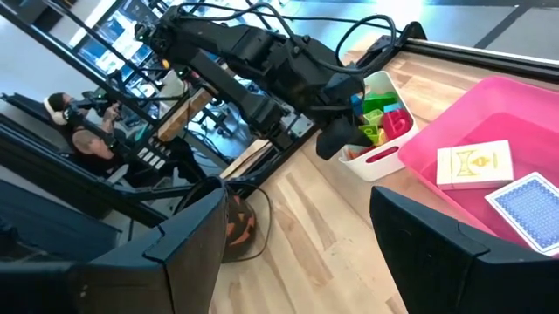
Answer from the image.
Measured along the approach axis, the fingertips are short of the blue-backed card by 21 cm.
Measured sideways from the fingers, the position of the blue-backed card is 29 cm right.
